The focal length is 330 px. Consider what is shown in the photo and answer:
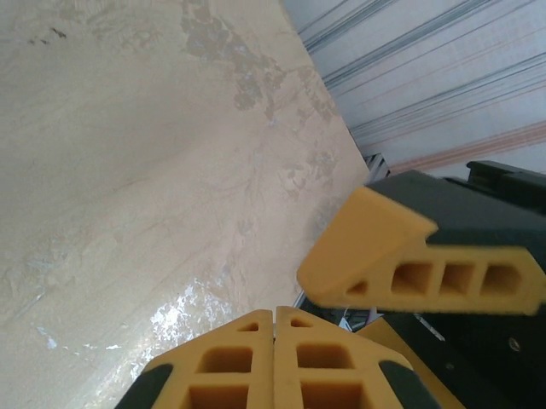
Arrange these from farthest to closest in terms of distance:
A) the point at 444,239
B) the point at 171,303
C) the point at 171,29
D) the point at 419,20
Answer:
the point at 419,20, the point at 171,29, the point at 171,303, the point at 444,239

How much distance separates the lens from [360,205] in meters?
0.101

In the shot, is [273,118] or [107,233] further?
[273,118]

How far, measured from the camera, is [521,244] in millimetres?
83

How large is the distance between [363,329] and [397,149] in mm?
573

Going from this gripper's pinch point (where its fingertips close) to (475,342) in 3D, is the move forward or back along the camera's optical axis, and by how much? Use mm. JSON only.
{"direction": "forward", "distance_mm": 37}

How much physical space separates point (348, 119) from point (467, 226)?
623 millimetres

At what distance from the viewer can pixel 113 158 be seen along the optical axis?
0.973 ft

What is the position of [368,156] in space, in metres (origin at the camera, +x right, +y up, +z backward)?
(0.206, 0.096, -0.696)

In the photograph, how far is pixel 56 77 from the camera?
0.275 m

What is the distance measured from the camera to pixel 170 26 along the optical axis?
1.203 ft

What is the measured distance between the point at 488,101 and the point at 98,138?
22.66 inches

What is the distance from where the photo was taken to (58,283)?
9.82 inches

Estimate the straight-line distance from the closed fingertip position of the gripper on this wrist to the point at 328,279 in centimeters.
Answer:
2.0

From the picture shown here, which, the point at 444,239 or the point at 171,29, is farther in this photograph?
the point at 171,29

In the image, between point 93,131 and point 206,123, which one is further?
point 206,123

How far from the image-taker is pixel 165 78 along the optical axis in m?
0.350

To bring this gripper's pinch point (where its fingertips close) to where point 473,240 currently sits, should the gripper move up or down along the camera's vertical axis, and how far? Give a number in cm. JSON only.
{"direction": "up", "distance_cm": 2.5}

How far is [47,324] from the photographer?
240 mm

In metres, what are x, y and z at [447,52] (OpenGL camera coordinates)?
(0.283, 0.239, -0.524)

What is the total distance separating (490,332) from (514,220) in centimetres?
6.3

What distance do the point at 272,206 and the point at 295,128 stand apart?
0.138m

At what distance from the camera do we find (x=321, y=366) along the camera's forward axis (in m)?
0.073

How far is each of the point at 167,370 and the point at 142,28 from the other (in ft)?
1.207

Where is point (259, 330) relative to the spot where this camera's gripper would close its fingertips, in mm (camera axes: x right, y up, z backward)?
(-3, 4, 16)

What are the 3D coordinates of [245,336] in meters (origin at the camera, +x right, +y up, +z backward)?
(-0.005, -0.030, -0.074)

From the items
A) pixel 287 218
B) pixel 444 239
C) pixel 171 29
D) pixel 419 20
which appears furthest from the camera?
pixel 419 20
